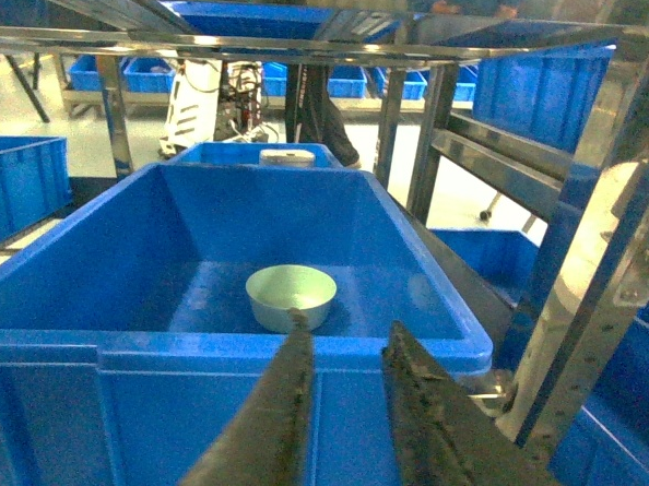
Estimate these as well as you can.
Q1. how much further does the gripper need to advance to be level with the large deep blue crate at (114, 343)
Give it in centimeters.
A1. I'd say 10.9cm.

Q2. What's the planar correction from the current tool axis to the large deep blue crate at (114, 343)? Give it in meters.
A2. The gripper should go 0.124m left and 0.112m down.

